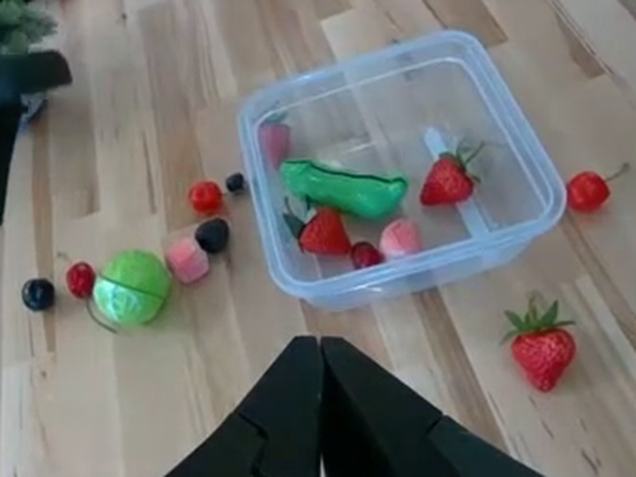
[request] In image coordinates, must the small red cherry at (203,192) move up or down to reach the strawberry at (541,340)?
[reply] down
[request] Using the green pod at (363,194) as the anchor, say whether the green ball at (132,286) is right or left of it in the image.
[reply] left
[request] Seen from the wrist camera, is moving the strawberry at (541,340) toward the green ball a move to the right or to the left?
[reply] left
